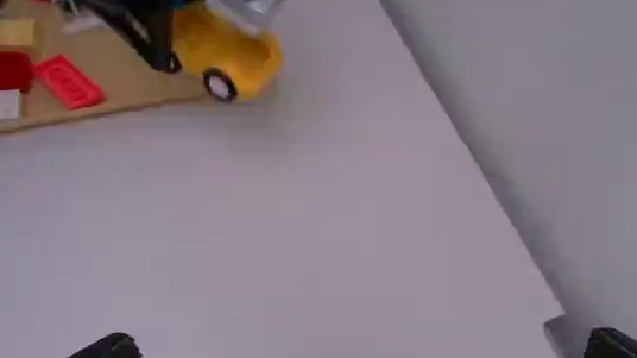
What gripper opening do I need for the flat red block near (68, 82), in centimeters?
3.2 centimeters
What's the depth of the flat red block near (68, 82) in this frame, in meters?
0.432 meters
